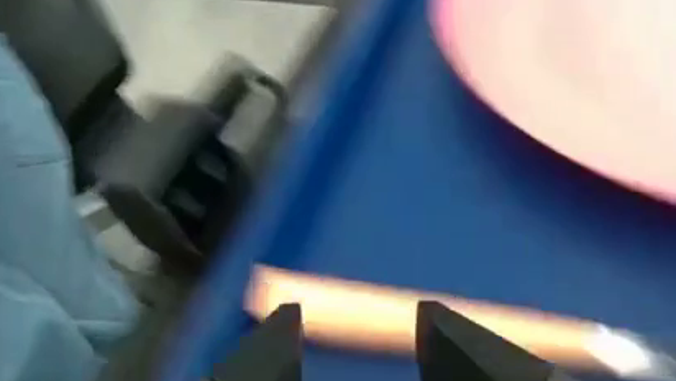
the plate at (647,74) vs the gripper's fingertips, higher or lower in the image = higher
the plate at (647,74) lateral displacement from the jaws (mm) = right 132
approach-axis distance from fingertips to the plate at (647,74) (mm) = 145
